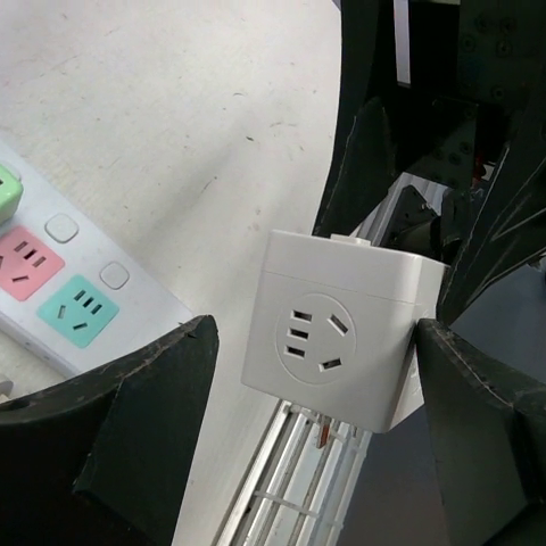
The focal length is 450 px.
From which side should air be blown at the white power strip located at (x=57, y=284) to move it away from the photo's middle, right or left? Answer: right
Which direction, left or right as seen in the image, should the white power strip be nudged to get it closer to the white cube adapter plug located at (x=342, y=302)? Answer: right
In a depth map from this camera where larger values mean farther, would the white power strip have a larger value than the white cube adapter plug? Answer: yes
Which of the white cube adapter plug or the white power strip could the wrist camera touch with a longer straight move? Answer: the white power strip
